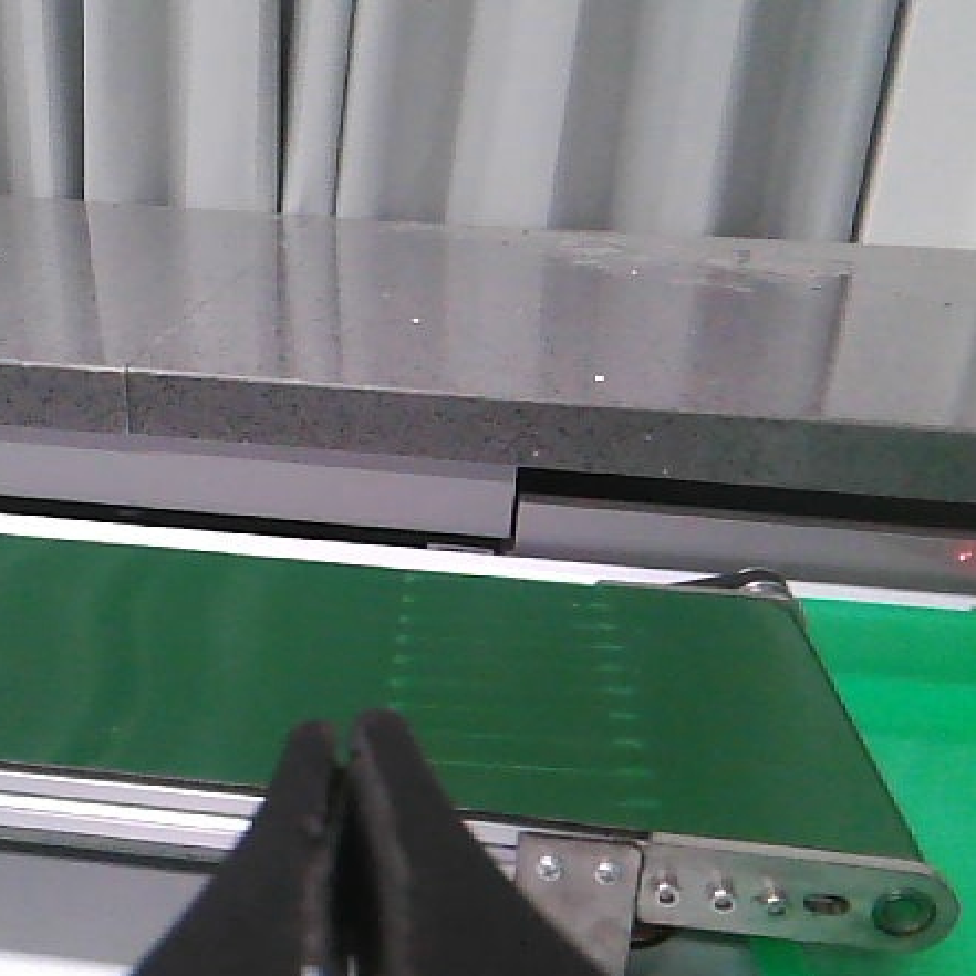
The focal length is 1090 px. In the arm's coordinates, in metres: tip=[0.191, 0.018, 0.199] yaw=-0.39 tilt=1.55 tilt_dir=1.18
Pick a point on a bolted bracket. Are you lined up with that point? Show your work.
Bolted bracket: pixel (580, 879)
Going straight down, the gripper lands: below the picture
Gap right in the picture ≈ 0.068 m
Gap up in the picture ≈ 0.150 m
Picture right, in the arm's axes = (cos(yaw), sin(yaw)) = (cos(-0.39), sin(-0.39)) = (0.925, -0.380)
Picture up, in the arm's axes = (-sin(yaw), cos(yaw)) = (0.380, 0.925)
Move = gap right × picture right + gap up × picture up = 0.068 × (0.925, -0.380) + 0.150 × (0.380, 0.925) = (0.120, 0.113) m
Target = tip + move = (0.191, 0.018) + (0.120, 0.113) = (0.311, 0.131) m
Distance to move = √(0.120² + 0.113²) = 0.165 m
Lined up (within 0.02 m)? 0.165 ≥ 0.02, so no
